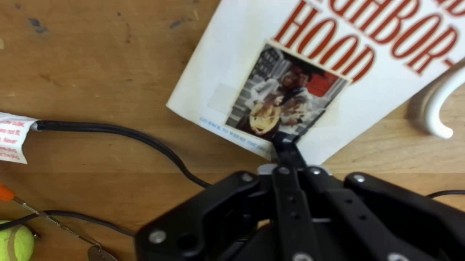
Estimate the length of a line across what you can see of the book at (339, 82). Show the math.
Real size ≈ 13.9 cm
Edges: (178, 82), (430, 82)
Size in pixels = 430 − 178 = 252 px
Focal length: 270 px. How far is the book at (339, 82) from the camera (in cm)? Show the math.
Distance = focal length × real size ÷ size in pixels = 270 × 13.9 ÷ 252 = 14.9 cm
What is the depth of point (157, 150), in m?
0.209
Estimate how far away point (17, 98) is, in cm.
18.9
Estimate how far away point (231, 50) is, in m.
0.143
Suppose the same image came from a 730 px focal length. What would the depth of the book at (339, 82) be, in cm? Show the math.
Distance = focal length × real size ÷ size in pixels = 730 × 13.9 ÷ 252 = 40.3 cm
